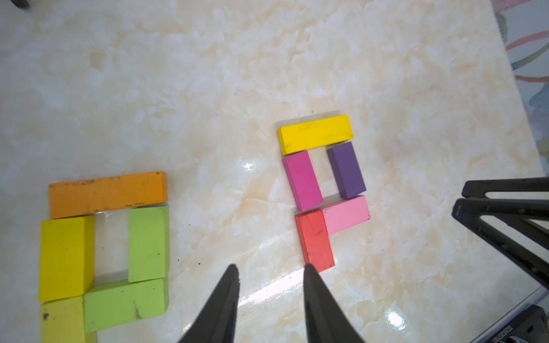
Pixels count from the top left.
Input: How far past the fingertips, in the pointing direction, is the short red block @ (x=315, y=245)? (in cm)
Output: Approx. 9.1 centimetres
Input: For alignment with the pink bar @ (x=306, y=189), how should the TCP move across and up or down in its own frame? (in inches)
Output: 1.5 inches to the right, then 1.2 inches down
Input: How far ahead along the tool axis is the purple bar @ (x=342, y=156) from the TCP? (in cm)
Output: Approx. 15.0 centimetres
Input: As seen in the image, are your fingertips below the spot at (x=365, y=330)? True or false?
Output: False
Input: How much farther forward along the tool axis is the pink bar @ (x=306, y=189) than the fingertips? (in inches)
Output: Approx. 4.7 inches
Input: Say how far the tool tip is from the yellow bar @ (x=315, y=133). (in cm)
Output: Approx. 16.5 centimetres
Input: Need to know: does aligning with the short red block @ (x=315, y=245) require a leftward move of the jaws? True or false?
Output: False
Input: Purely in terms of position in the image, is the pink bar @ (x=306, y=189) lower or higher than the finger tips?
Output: Higher
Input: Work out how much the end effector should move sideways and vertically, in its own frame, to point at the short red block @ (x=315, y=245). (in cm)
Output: 4.8 centimetres to the right, then 8.1 centimetres down
